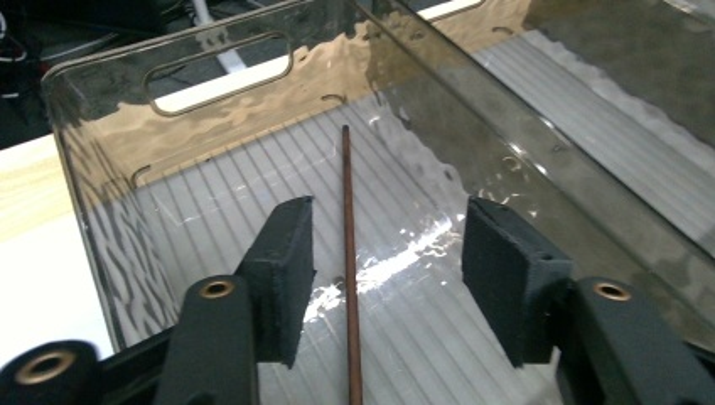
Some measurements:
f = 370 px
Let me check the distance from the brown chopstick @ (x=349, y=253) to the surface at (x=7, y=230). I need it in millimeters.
Approximately 190 millimeters.
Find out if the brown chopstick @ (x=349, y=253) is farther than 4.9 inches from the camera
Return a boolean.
True
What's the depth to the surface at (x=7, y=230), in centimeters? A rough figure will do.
Approximately 20 centimeters.
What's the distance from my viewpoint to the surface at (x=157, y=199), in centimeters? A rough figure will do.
Approximately 21 centimeters.
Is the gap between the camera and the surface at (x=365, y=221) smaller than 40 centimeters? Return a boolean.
True
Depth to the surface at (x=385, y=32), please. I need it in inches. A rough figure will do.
Approximately 8 inches.
